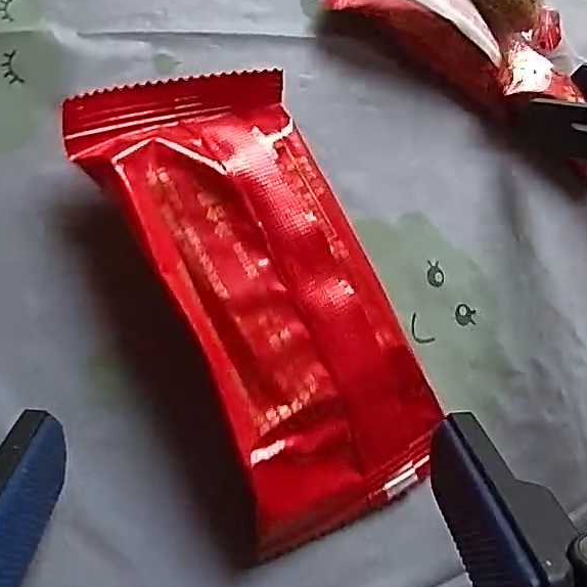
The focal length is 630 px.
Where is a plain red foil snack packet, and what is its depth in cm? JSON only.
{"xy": [252, 294], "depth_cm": 14.0}
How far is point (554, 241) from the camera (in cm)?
20.5
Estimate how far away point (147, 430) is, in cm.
13.6
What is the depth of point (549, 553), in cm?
7.1
